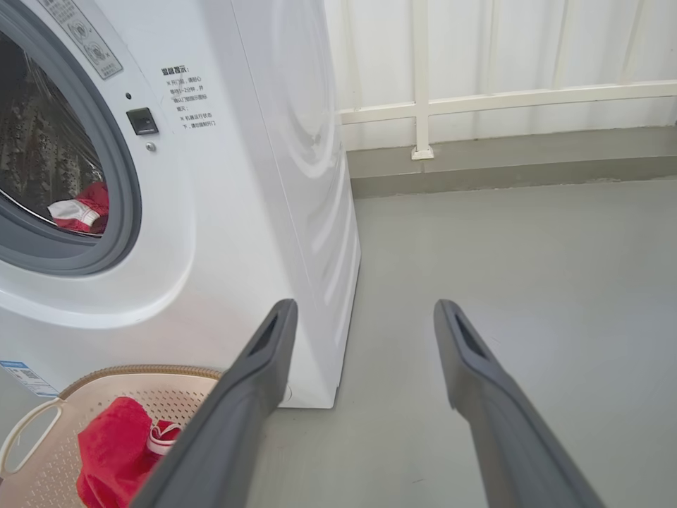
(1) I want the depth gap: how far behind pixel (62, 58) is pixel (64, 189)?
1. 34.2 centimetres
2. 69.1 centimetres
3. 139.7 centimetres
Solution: 1
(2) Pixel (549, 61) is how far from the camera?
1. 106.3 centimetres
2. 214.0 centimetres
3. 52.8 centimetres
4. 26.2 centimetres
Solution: 1
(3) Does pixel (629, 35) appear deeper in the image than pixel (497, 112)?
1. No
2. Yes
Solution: 1
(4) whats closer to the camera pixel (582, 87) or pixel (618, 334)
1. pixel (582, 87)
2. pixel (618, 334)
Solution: 2
